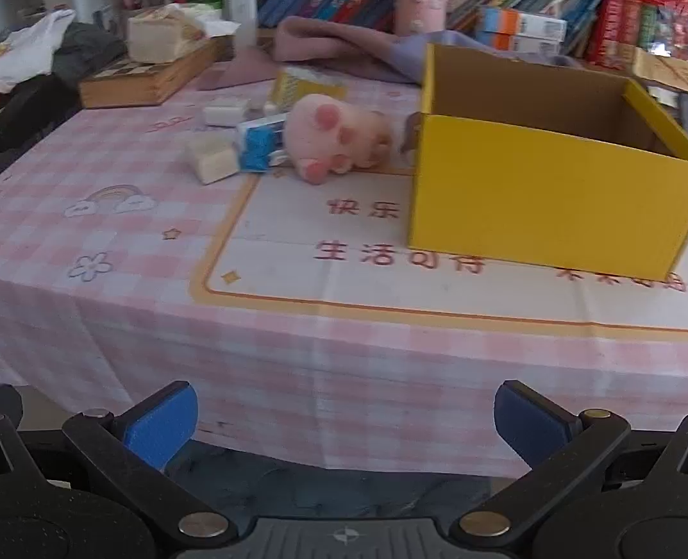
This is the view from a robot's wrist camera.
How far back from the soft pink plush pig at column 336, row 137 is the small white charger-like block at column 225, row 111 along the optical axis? 4.7 in more distance.
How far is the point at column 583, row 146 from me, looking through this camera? Approximately 11.6 in.
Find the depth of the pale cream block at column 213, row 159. 17.7 in, roughly.
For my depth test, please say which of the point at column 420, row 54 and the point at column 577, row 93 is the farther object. The point at column 420, row 54, I'd say.
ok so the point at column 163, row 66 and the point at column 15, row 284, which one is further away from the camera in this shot That would be the point at column 163, row 66.
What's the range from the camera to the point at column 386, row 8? Approximately 29.5 in.
